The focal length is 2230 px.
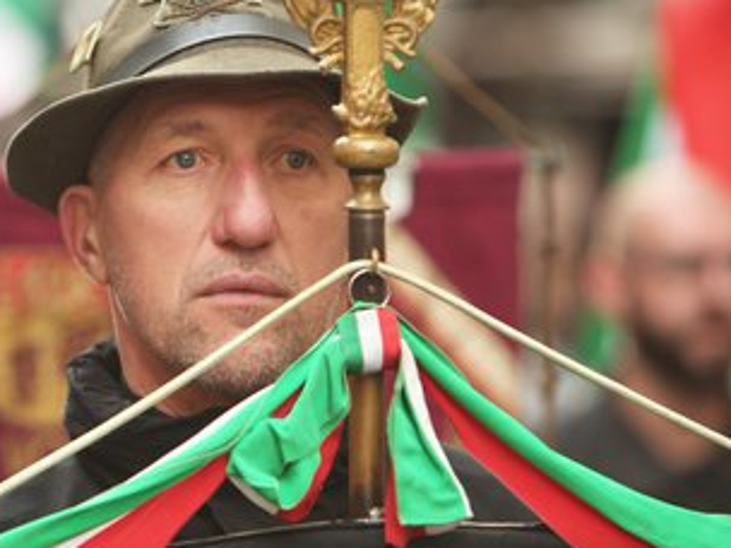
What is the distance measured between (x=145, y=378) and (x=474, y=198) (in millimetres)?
2226

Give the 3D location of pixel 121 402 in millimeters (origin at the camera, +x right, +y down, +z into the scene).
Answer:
(-373, 197, 3393)

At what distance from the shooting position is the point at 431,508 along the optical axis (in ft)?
9.15

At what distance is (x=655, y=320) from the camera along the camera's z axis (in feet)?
24.2

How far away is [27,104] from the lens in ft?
16.3

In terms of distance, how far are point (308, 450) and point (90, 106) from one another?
0.82 m

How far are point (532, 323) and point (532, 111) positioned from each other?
19158 mm

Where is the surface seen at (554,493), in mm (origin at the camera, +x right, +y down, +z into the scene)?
(243, 283, 2883)

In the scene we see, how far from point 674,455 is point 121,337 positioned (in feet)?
13.0

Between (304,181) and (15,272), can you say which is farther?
(15,272)

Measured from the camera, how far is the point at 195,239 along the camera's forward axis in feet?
10.7

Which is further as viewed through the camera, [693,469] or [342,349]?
[693,469]

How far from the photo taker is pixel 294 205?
3268 millimetres

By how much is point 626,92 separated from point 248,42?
22278 millimetres

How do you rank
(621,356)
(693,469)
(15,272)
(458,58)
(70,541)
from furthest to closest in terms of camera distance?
(458,58) → (621,356) → (693,469) → (15,272) → (70,541)

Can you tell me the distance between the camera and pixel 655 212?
7.27 metres

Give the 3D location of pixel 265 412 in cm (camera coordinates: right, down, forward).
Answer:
(-13, 18, 285)

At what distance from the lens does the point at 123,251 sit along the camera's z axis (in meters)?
3.37

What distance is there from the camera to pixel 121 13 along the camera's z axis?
3.41m

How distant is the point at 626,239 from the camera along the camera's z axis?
293 inches

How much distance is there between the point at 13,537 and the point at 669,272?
4775 mm

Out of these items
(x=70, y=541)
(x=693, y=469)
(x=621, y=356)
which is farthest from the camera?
(x=621, y=356)
